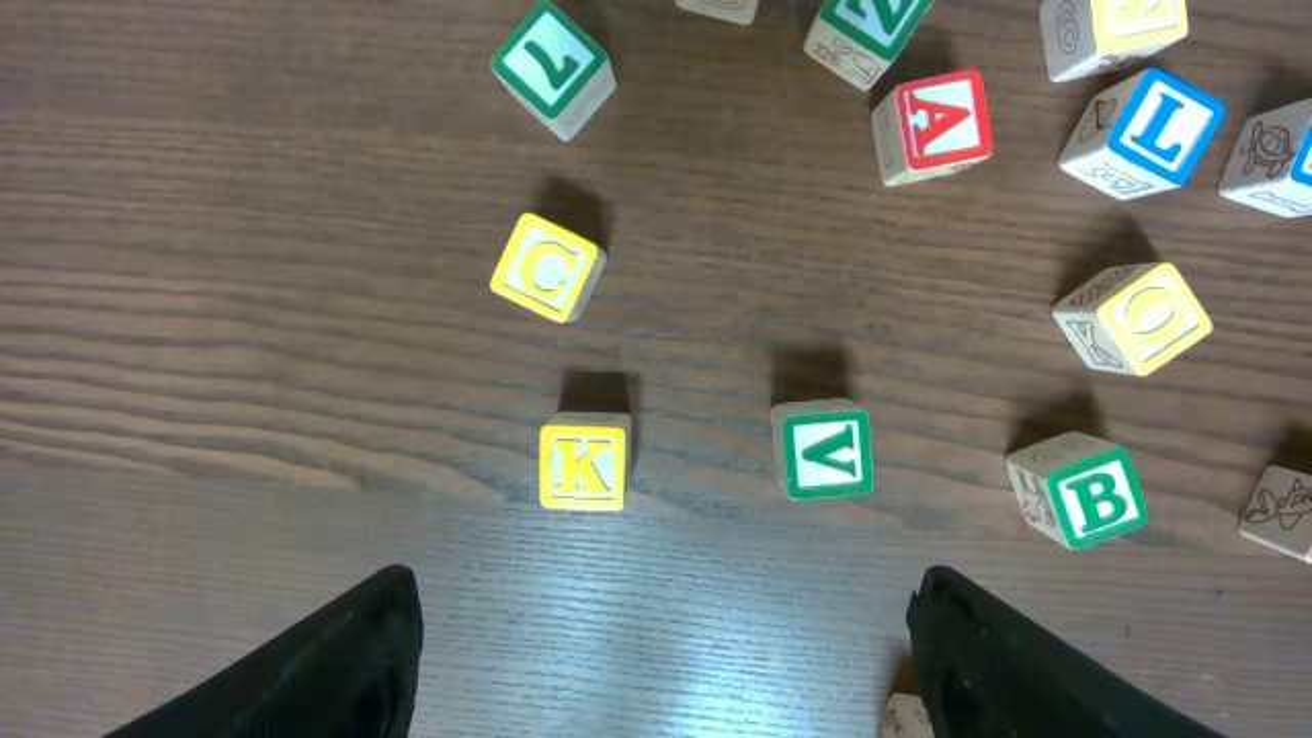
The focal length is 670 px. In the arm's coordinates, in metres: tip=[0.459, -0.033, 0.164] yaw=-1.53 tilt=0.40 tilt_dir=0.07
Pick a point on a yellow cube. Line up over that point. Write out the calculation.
Yellow cube: at (548, 269)
Spot straight below the gripper: (663, 429)
Error right in the picture ≈ -0.040 m
Error up in the picture ≈ 0.060 m
Picture right, in the arm's axes = (cos(yaw), sin(yaw)) = (cos(-1.53), sin(-1.53)) = (0.041, -0.999)
Picture up, in the arm's axes = (-sin(yaw), cos(yaw)) = (0.999, 0.041)
Move = error right × picture right + error up × picture up = -0.040 × (0.041, -0.999) + 0.060 × (0.999, 0.041) = (0.058, 0.042) m
Goal = tip + move = (0.459, -0.033) + (0.058, 0.042) = (0.517, 0.009) m
Distance to move = √(0.058² + 0.042²) = 0.072 m
Lined up already (within 0.02 m)? 0.072 ≥ 0.02, so no
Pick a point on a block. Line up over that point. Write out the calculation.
Block: at (1151, 124)
Spot straight below the gripper: (663, 429)
Error right in the picture ≈ 0.162 m
Error up in the picture ≈ 0.110 m
Picture right, in the arm's axes = (cos(yaw), sin(yaw)) = (cos(-1.53), sin(-1.53)) = (0.041, -0.999)
Picture up, in the arm's axes = (-sin(yaw), cos(yaw)) = (0.999, 0.041)
Move = error right × picture right + error up × picture up = 0.162 × (0.041, -0.999) + 0.110 × (0.999, 0.041) = (0.117, -0.157) m
Goal = tip + move = (0.459, -0.033) + (0.117, -0.157) = (0.576, -0.190) m
Distance to move = √(0.117² + (-0.157)²) = 0.196 m
Lined up already (within 0.02 m)? 0.196 ≥ 0.02, so no
